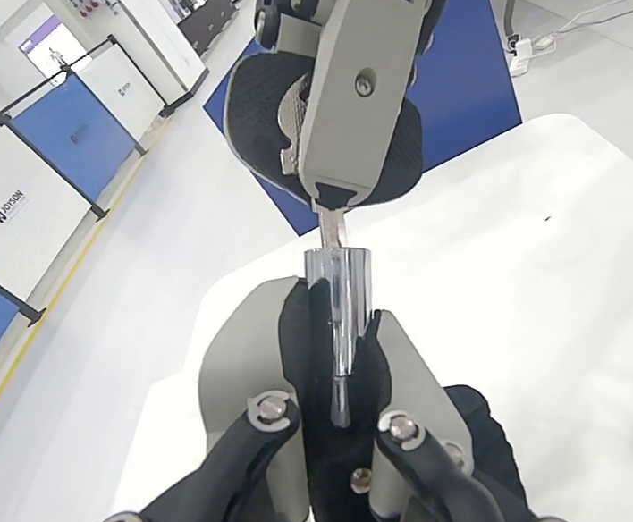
Input: Determine whether point (31, 386) is positioned farther from the camera than point (159, 53).
[1] No
[2] Yes
Output: 1
Input: Which is farther from the spot the photo was taken from, point (334, 317) or point (374, 225)?
[1] point (334, 317)
[2] point (374, 225)
Output: 2
Input: From the camera's point of view, is point (401, 147) or point (47, 164) farther away?
[1] point (401, 147)
[2] point (47, 164)
Output: 2
Input: Depth reading at point (150, 243)?
[1] 2.4 ft
[2] 1.2 ft
[3] 4.9 ft
[4] 10.1 ft
Output: 4
Input: Q: distance between point (401, 147) and point (31, 386)?
[1] 9.9 ft
[2] 23.5 ft
[3] 15.2 ft
Output: 1
Input: Estimate the real-world distance between point (334, 317) and point (374, 225).
[1] 0.8 ft
[2] 1.6 ft
Output: 2
